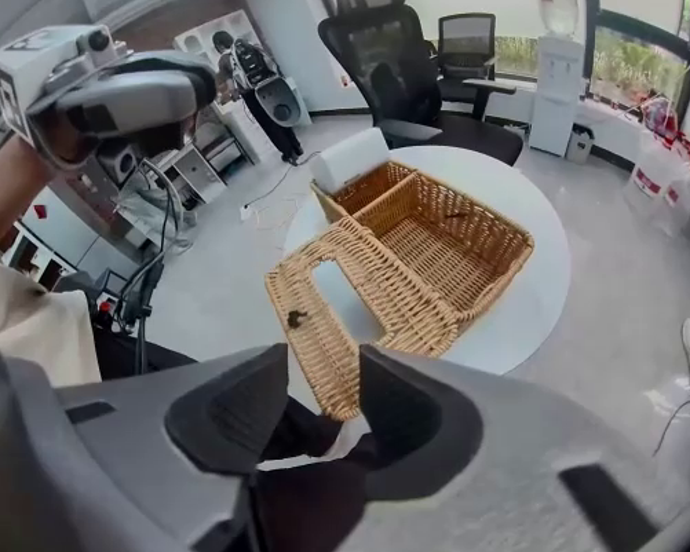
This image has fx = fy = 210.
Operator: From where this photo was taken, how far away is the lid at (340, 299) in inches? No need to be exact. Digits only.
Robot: 13
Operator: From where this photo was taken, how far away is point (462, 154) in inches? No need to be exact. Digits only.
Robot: 16
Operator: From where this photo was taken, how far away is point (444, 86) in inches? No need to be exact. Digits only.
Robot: 46
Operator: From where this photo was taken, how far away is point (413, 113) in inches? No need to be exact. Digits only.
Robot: 30
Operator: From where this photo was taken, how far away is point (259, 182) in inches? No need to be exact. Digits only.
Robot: 80
